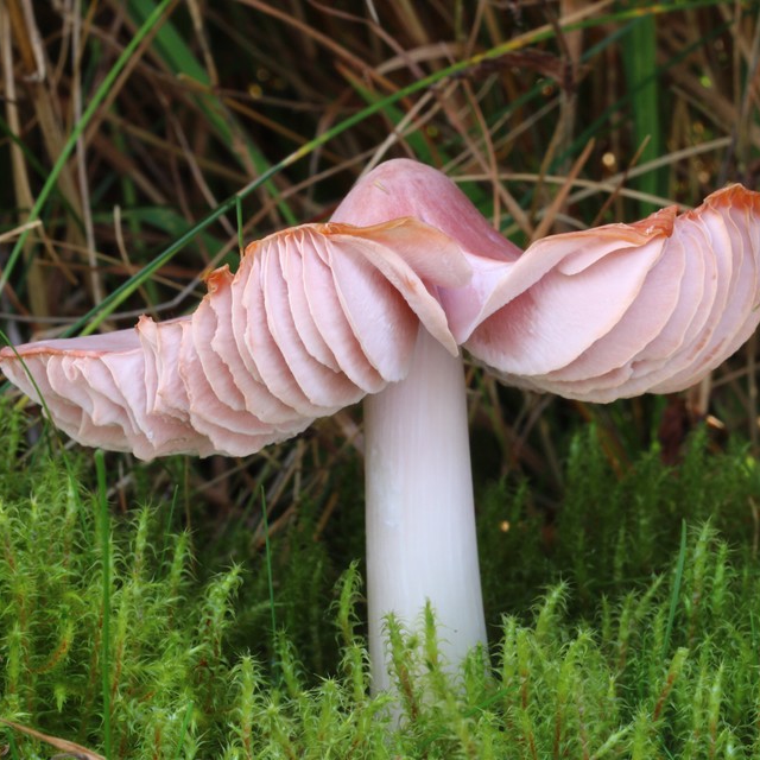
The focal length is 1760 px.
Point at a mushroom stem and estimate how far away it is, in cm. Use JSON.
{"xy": [420, 510], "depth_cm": 15.4}
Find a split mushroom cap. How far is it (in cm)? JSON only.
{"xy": [382, 302], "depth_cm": 14.0}
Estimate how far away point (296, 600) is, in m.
0.171
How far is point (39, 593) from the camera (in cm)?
14.8
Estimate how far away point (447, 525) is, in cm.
15.5
